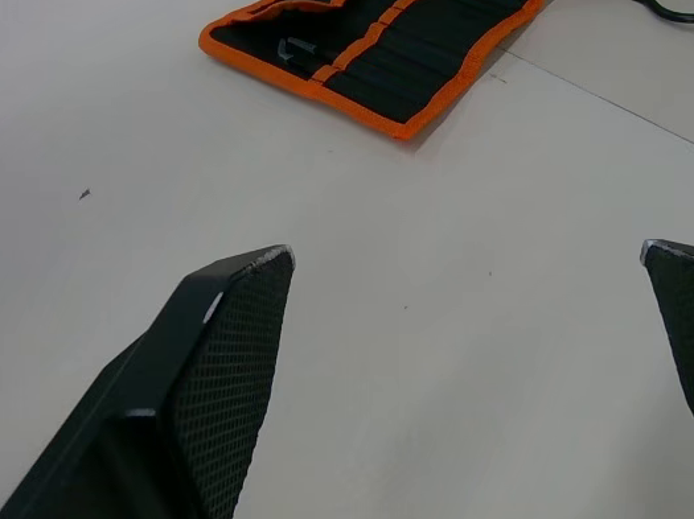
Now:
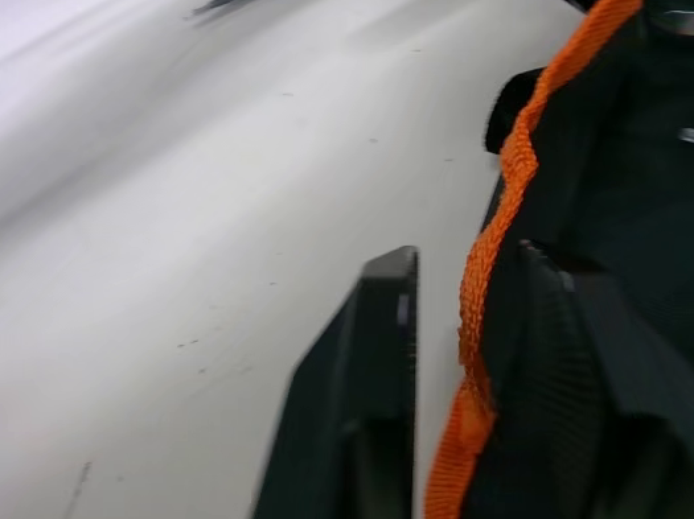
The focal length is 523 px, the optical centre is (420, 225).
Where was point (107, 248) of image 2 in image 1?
out of view
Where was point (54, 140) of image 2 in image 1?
out of view
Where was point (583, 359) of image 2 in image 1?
on the gripper
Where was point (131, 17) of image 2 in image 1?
out of view
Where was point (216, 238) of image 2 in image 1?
out of view
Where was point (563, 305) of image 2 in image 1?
on the gripper
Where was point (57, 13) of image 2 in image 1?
out of view
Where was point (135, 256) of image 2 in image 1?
out of view
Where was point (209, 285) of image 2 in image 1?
out of view
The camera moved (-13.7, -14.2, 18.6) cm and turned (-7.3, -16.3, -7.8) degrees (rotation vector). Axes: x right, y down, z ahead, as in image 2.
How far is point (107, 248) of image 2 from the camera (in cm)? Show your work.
Same point in image 1: out of view, so can't triangulate
Depth by eye ≈ 18.7 cm
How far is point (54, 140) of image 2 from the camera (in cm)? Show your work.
Same point in image 1: out of view, so can't triangulate
Depth by eye ≈ 22.7 cm
